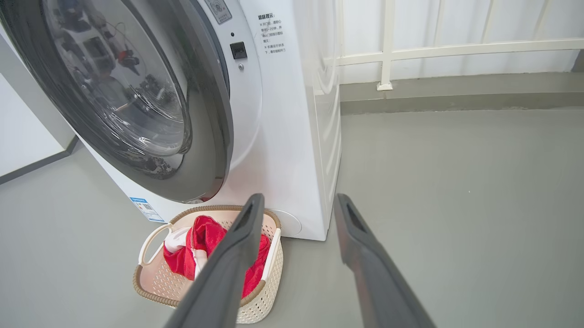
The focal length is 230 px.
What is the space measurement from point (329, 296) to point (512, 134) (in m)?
0.949

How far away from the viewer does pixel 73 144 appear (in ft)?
5.223

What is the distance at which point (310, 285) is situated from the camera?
52.9 centimetres

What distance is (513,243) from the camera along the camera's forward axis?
20.13 inches

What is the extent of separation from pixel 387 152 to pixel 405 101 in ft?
1.237

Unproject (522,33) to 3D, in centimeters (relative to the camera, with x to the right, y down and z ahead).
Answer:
(102.5, -67.6, 91.9)

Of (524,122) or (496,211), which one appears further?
(524,122)

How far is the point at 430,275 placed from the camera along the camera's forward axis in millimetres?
493

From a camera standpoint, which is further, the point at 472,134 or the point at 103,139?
the point at 472,134

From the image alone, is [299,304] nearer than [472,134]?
Yes

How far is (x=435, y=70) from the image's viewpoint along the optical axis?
1.184 metres

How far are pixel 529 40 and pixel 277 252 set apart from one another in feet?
4.707

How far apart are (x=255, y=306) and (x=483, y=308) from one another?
1.466 feet

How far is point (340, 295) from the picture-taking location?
0.498 m

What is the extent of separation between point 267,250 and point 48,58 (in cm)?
60.5

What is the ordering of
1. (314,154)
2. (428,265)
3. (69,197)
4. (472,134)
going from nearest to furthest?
(314,154) < (428,265) < (472,134) < (69,197)

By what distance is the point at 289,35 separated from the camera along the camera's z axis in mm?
294

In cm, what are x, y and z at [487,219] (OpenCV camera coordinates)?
(51.6, 9.3, 57.2)

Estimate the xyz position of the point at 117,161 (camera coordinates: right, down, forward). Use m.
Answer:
(-0.403, -0.052, 0.506)

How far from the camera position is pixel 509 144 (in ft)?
2.573

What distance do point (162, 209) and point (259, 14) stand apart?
624mm

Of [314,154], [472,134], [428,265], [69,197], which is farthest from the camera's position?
[69,197]

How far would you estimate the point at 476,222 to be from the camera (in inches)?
22.45
